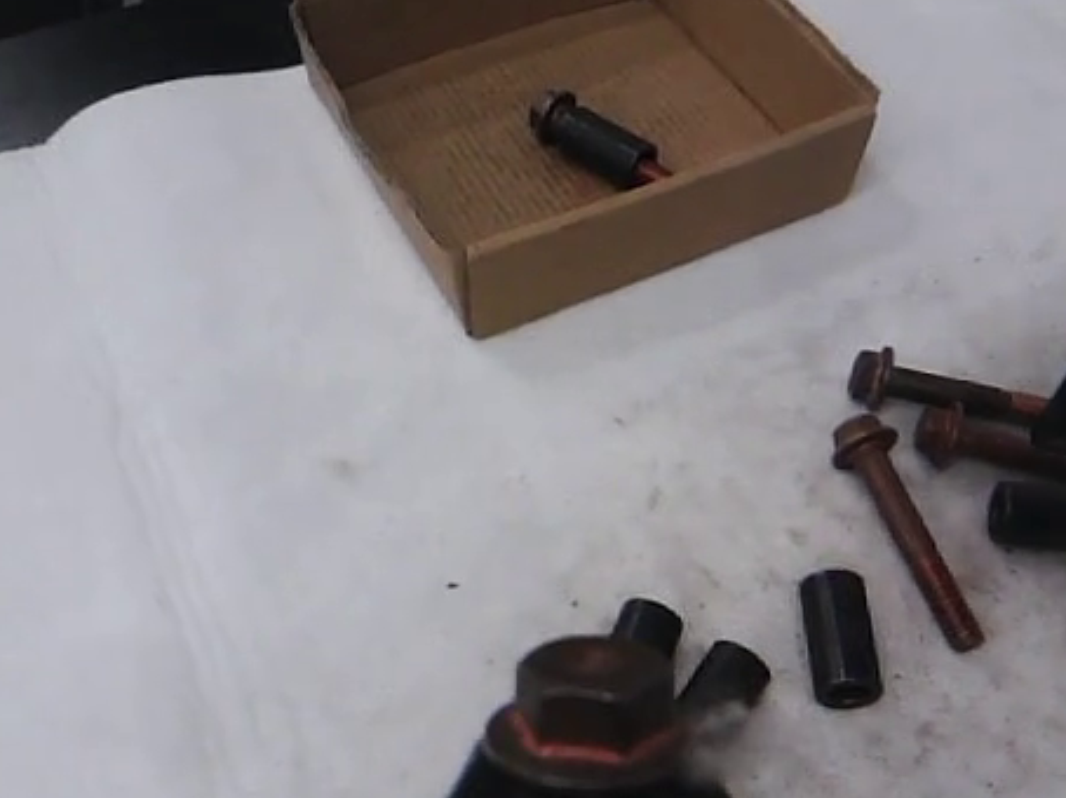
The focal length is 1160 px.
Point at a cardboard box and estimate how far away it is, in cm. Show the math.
Pixel: (635, 221)
Opposite edges: (365, 163), (860, 163)
Size in the image = 860 - 365 = 495 px
True size ≈ 16.9 cm
Depth = focal length × true size / size in the image = 1160 × 16.9 / 495 = 39.6 cm
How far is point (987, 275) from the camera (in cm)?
40.0
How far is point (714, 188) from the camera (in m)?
0.378
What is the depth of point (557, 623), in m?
0.323
